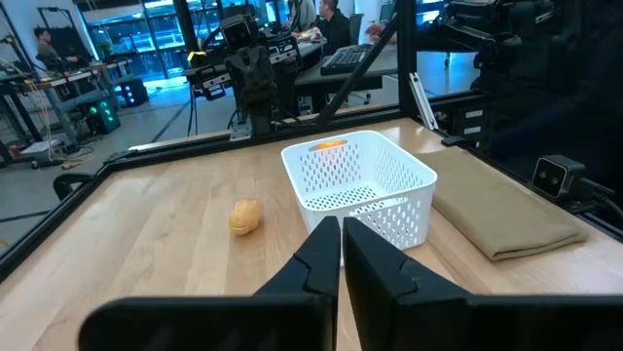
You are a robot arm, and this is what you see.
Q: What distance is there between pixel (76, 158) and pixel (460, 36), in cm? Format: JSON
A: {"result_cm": 389.9}
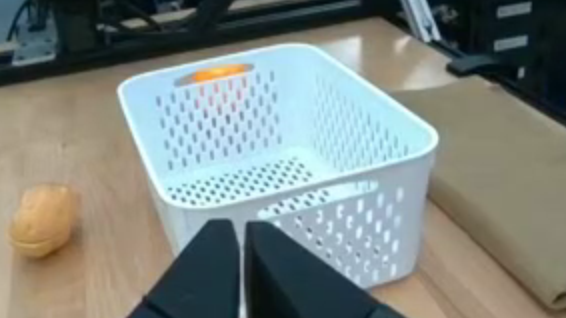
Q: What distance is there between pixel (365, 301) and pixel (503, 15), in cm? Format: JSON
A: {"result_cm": 85.8}
